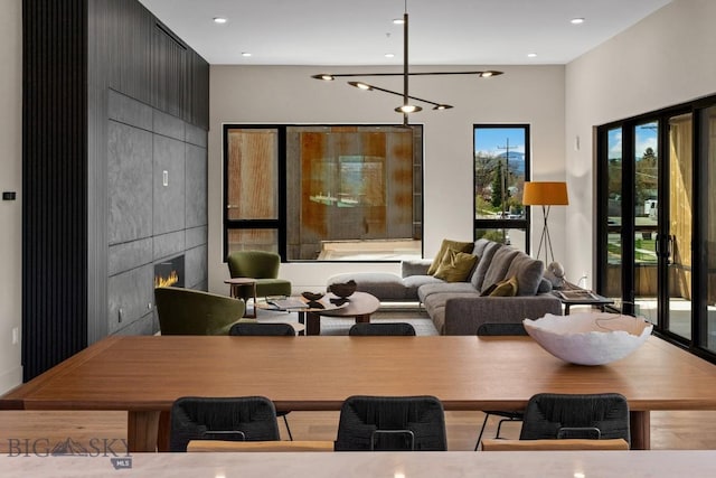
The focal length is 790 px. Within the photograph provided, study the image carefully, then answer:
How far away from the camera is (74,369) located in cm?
283

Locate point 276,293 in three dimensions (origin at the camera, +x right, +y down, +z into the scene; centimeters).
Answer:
(-93, 63, 906)

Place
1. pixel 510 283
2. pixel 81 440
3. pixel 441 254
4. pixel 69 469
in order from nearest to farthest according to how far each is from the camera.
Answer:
1. pixel 69 469
2. pixel 81 440
3. pixel 510 283
4. pixel 441 254

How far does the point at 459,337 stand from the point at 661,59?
4.67 m

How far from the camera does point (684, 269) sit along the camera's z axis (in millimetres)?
6797

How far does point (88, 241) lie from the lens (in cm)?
564

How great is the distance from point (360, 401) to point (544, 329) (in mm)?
861

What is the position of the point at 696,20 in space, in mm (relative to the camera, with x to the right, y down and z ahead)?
(2734, -1763, 6363)

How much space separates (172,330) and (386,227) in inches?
211

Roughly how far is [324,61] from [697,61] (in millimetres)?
4839

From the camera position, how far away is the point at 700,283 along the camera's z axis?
21.2 ft

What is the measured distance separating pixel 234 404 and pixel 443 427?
622 mm

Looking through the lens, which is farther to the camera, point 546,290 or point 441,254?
point 441,254

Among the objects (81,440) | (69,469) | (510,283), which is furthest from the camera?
(510,283)

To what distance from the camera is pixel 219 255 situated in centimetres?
1026

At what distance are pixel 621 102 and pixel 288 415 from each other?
521cm

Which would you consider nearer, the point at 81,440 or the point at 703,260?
the point at 81,440

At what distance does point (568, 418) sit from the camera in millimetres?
2361

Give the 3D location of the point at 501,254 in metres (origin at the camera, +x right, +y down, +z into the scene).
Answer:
(1.37, 0.15, 7.50)

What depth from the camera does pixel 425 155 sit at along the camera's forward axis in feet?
34.0

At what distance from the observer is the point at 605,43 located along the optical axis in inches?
341

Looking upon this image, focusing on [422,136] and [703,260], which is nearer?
[703,260]

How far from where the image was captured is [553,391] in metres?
2.52
